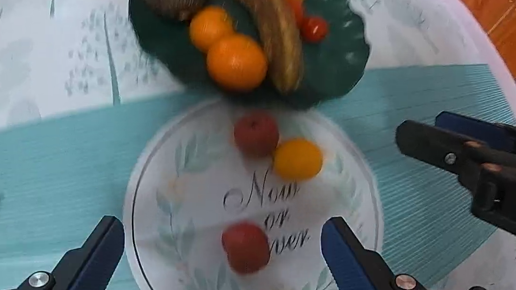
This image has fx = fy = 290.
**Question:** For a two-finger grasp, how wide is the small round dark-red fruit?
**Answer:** 2.7 cm

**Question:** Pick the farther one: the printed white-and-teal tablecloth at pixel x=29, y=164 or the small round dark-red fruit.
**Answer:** the printed white-and-teal tablecloth

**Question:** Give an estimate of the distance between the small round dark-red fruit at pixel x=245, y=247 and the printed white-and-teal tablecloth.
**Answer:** 17.5 cm

